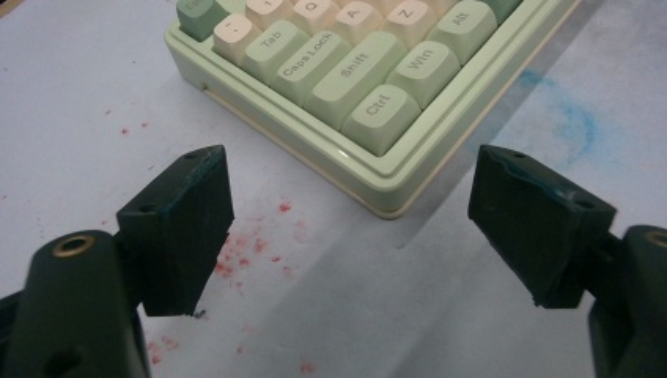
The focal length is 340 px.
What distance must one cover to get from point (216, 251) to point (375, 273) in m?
0.053

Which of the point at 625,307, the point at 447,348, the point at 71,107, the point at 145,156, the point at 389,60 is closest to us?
the point at 625,307

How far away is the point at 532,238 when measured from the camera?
0.258 feet

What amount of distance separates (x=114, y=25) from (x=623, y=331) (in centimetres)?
30.5

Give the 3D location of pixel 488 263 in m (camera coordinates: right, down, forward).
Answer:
(0.050, 0.024, 0.109)

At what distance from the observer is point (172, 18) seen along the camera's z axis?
0.224 m

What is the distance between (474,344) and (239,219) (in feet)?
0.310

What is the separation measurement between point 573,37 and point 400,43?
0.257ft

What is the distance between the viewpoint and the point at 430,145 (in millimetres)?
111

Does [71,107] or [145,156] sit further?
[71,107]

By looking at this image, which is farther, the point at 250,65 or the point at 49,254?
the point at 250,65

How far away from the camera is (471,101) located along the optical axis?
11.5 centimetres

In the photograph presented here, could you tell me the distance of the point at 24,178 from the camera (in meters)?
0.183

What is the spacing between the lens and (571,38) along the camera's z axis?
0.140 meters

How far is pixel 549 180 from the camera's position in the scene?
3.04 inches

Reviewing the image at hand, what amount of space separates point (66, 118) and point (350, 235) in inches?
7.43

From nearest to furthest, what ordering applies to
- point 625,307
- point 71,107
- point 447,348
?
point 625,307
point 447,348
point 71,107

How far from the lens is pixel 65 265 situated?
0.208ft

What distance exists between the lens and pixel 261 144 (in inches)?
6.10

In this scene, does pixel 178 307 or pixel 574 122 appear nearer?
pixel 178 307

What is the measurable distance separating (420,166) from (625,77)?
89 millimetres

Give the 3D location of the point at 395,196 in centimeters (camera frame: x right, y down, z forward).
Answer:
(2.1, 0.2, 11.2)

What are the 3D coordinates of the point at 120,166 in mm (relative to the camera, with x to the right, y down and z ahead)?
(-106, -11, 170)
